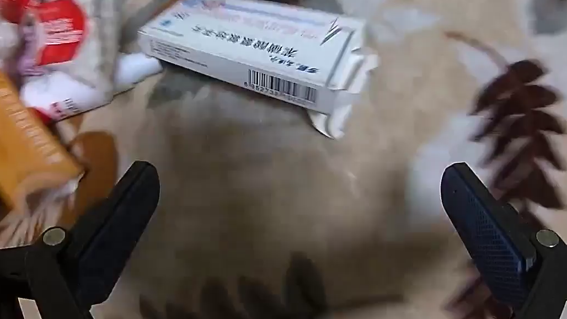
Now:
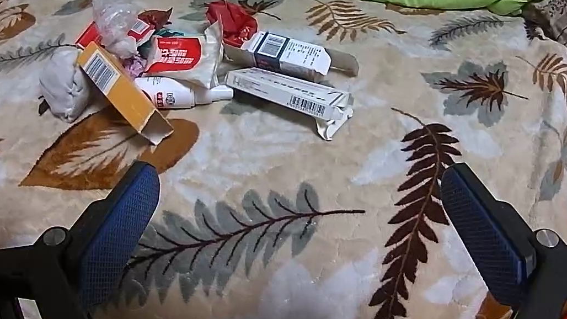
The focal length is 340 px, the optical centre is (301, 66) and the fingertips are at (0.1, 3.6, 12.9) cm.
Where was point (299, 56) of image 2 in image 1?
out of view
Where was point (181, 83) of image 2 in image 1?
[74, 79]
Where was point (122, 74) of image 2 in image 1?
out of view
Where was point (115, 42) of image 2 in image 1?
out of view
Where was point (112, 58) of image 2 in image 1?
out of view
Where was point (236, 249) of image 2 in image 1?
out of view
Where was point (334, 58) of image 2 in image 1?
out of view
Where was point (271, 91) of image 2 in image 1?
[213, 61]
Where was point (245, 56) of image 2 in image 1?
out of view
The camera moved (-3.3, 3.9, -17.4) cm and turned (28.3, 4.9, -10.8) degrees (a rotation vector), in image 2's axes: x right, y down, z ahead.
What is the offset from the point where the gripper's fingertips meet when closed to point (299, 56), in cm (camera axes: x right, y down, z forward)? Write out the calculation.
Same point in image 1: out of view, so can't triangulate
Depth ≈ 35.8 cm
Right of the camera = (x - centre x) × depth / focal length = (299 - 301) × 35.8 / 340 = -0.2 cm
Down from the camera = (y - centre y) × depth / focal length = (56 - 66) × 35.8 / 340 = -1.1 cm
Offset = (right, down, depth) - fingertips = (-0.2, -1.1, 35.8) - (0.1, 3.6, 12.9) = (-0.3, -4.7, 22.9) cm
Would closing now pinch that exact spot? no
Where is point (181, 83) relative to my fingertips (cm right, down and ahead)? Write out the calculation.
Same point in image 1: (74, 79)
Lens distortion: too large to triangulate
Depth ≈ 30.7 cm
Right of the camera ≈ -11.4 cm
Down from the camera ≈ 1.6 cm
Offset = (right, down, depth) - fingertips = (-11.4, 1.6, 30.7) - (0.1, 3.6, 12.9) = (-11.5, -2.0, 17.8) cm
Would closing now pinch that exact spot? no
